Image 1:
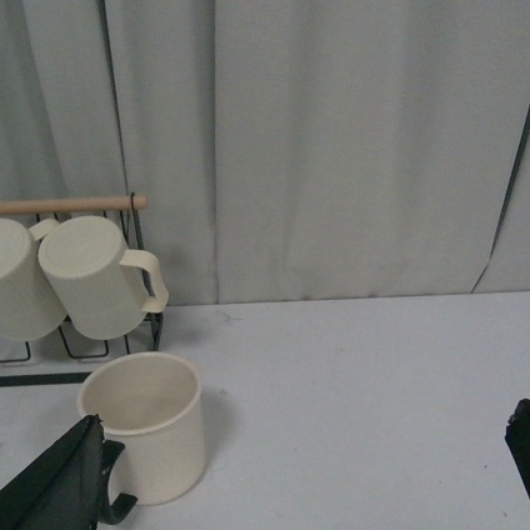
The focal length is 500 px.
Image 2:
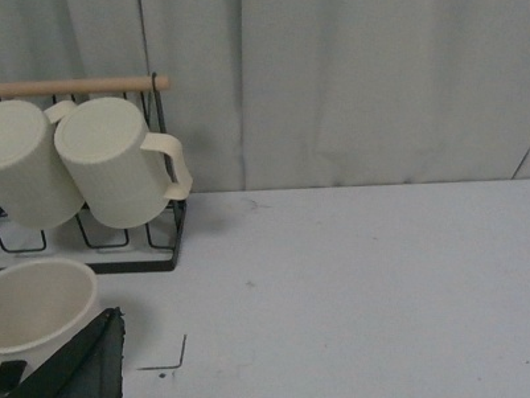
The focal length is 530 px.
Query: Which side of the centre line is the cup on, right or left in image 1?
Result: Left
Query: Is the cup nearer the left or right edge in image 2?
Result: Left
